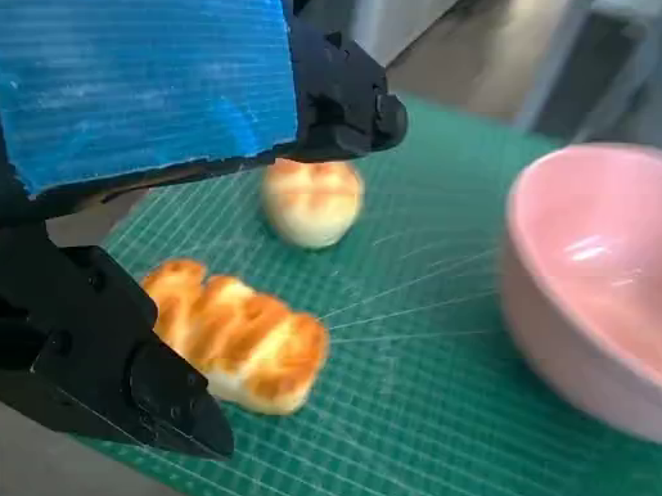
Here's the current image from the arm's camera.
How far into the scene is the point at (383, 237), counting from the camera, in cm? 39
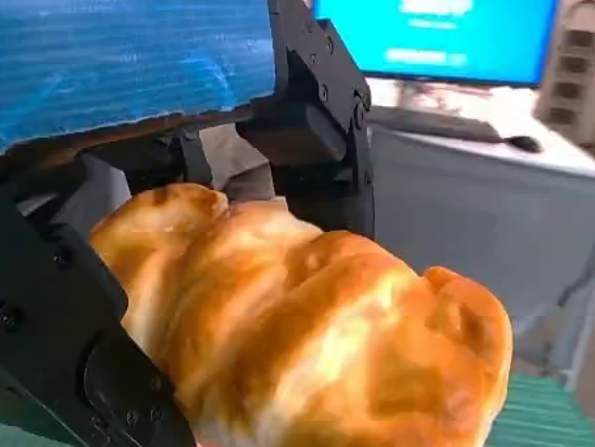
How far into the scene is the point at (382, 112), counting from the camera, in cm? 120
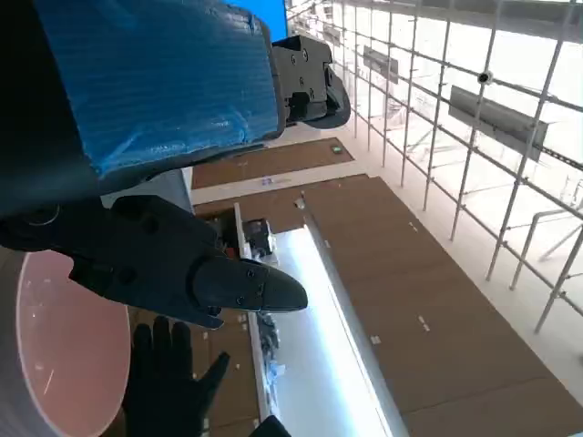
How far into the scene is the point at (523, 95), counting from the camera, in cm? 256
